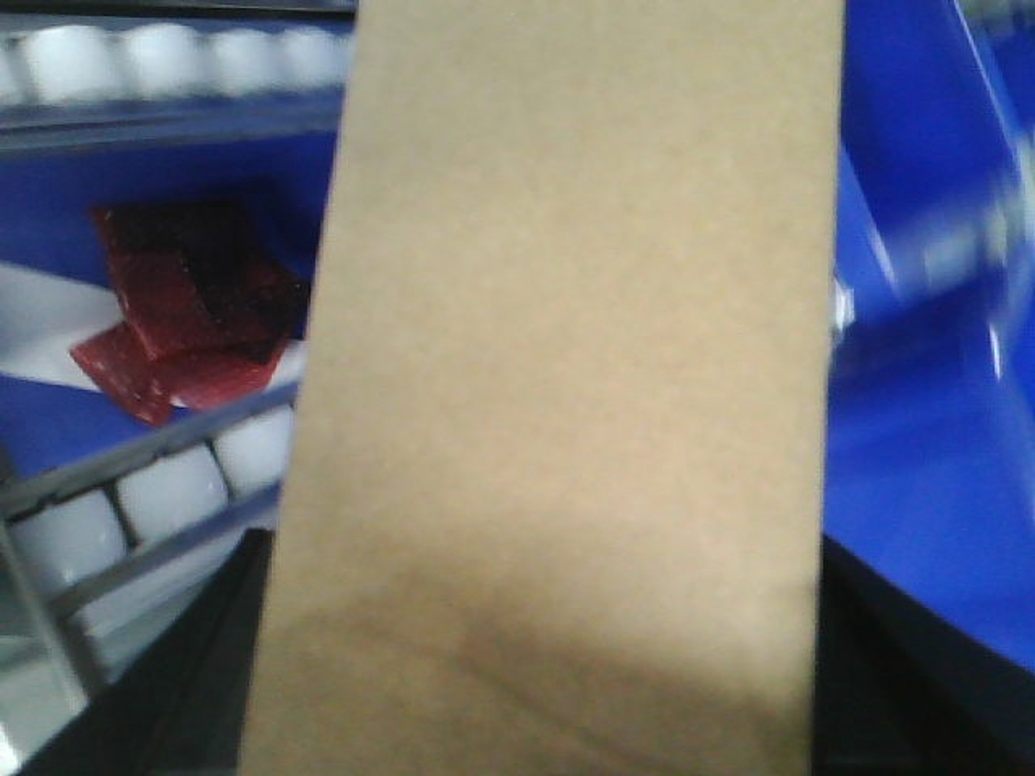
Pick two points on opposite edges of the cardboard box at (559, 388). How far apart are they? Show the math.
Real span: about 5.7 cm
Opposite edges: (306, 376), (824, 402)
Span in pixels = sqrt((824 - 306)^2 + (402 - 376)^2) = 519 px
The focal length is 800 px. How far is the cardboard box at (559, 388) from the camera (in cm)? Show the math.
Distance from the camera = focal length * real span / span in pixels = 800 * 5.7 / 519 = 8.8 cm
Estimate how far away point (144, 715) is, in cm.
7.3
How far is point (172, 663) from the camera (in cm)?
7.9
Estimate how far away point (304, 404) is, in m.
0.089
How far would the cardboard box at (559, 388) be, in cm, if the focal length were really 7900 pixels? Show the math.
Distance from the camera = focal length * real span / span in pixels = 7900 * 5.7 / 519 = 86.8 cm
